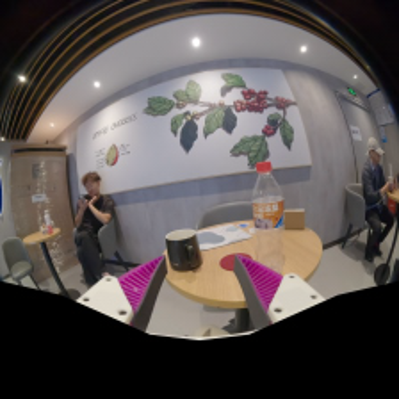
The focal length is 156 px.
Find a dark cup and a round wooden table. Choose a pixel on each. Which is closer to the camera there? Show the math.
Dark cup: at (184, 250), depth ≈ 40.4 cm
Round wooden table: at (212, 282), depth ≈ 34.0 cm
Comparison: 34.0 < 40.4
Answer: round wooden table
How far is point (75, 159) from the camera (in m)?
1.84
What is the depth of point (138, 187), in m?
1.67
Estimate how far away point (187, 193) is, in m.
1.61
